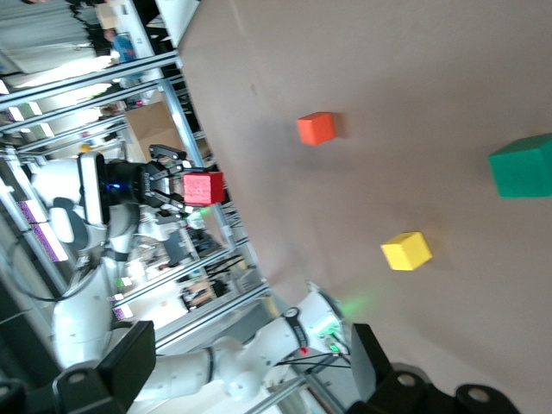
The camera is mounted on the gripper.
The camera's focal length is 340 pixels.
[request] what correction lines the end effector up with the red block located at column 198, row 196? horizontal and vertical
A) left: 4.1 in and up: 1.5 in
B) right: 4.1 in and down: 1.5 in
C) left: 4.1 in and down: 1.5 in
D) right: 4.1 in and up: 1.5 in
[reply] A
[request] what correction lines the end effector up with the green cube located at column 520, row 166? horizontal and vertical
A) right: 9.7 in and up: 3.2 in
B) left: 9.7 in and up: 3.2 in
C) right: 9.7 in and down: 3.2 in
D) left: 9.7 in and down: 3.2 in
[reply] A
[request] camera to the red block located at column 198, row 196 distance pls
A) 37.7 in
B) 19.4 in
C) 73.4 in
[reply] B
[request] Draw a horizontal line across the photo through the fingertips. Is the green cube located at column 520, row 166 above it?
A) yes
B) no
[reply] A
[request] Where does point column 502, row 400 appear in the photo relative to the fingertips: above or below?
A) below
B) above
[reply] A
